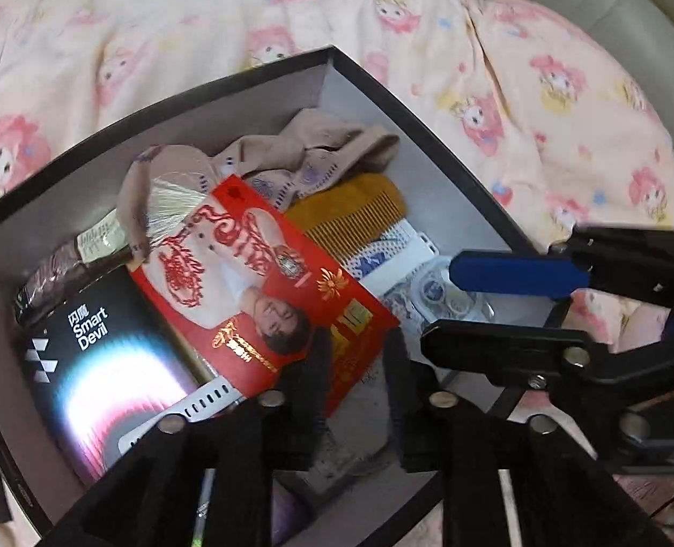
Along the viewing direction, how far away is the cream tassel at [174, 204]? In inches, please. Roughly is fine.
7 inches, roughly.
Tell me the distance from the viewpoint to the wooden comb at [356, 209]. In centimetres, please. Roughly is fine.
The camera is 22 centimetres from the wooden comb at [356, 209].
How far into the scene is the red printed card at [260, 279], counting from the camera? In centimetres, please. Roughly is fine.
Its depth is about 18 centimetres.
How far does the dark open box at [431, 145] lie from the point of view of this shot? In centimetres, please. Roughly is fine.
Around 18 centimetres.
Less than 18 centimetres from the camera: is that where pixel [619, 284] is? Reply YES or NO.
YES
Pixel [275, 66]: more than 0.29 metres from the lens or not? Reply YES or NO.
NO
